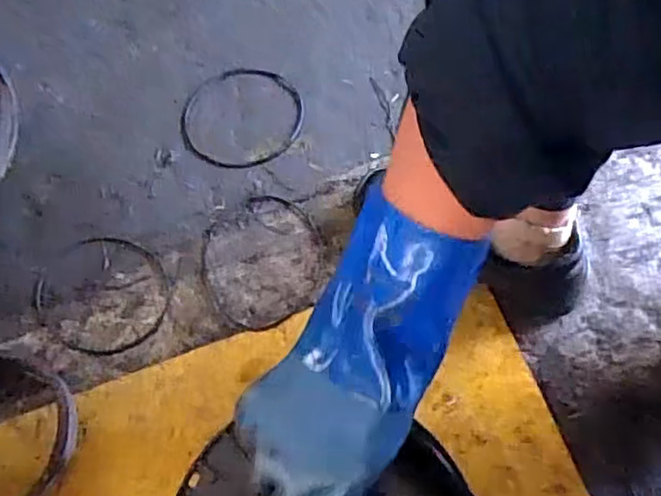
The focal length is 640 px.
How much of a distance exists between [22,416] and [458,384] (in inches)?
18.28

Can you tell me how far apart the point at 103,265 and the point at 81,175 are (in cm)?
13.0

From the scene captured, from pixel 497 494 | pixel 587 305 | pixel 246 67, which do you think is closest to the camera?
pixel 497 494

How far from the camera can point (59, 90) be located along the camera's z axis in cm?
85.6

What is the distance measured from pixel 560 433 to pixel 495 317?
131mm

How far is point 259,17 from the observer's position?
2.881ft

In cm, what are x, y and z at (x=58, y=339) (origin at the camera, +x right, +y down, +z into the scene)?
(-30.5, 10.2, 72.6)

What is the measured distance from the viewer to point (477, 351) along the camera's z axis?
669 millimetres

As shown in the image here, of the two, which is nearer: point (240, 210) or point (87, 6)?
point (240, 210)

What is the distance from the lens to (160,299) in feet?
2.395

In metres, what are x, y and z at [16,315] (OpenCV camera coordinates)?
(-0.359, 0.077, 0.741)

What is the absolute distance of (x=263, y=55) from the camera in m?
0.853

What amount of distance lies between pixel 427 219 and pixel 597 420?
0.405 metres

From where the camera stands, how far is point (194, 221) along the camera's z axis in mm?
760

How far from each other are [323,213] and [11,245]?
14.86 inches

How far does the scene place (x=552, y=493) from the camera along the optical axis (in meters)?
0.603

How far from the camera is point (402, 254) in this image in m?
0.391

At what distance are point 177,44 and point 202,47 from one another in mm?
36

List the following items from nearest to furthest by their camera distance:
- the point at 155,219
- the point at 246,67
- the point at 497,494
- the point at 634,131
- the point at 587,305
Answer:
the point at 634,131, the point at 497,494, the point at 587,305, the point at 155,219, the point at 246,67

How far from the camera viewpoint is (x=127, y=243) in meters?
0.758

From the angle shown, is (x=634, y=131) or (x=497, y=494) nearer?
(x=634, y=131)

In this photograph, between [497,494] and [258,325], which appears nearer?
[497,494]

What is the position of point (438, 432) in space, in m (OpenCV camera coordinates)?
(0.109, 0.186, 0.643)
